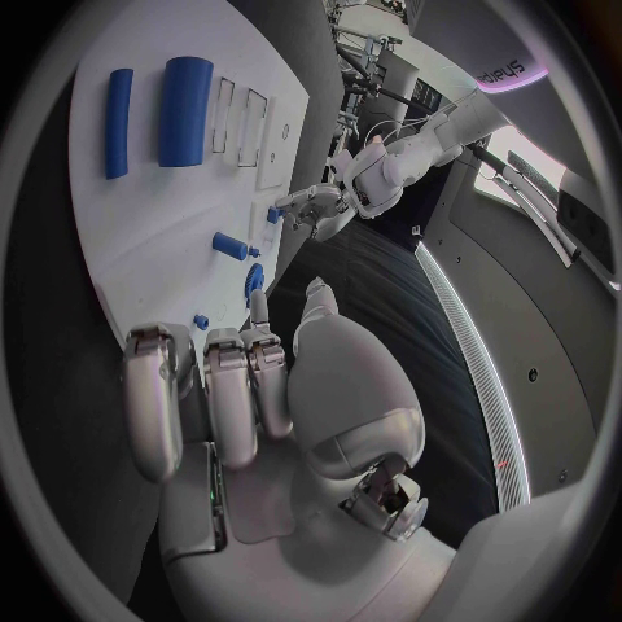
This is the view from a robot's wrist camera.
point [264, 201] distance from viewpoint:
26.8 centimeters.
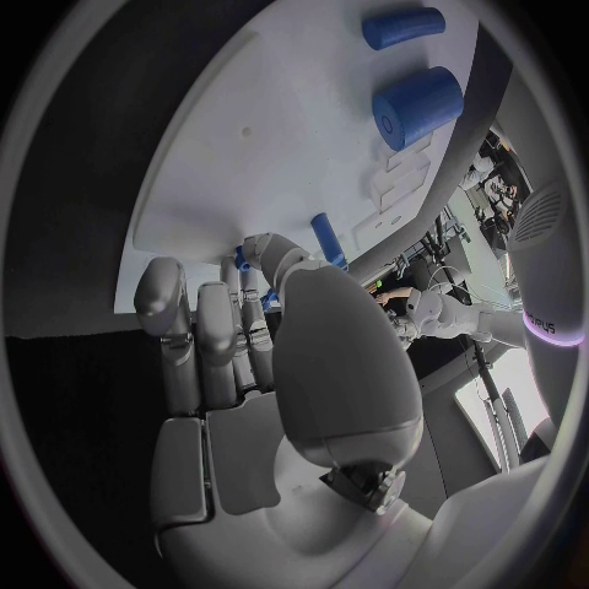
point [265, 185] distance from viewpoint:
9.4 centimeters.
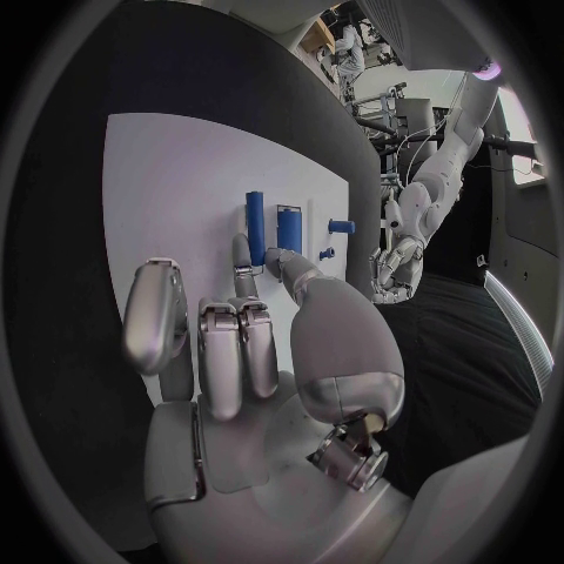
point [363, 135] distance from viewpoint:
37.6 centimeters.
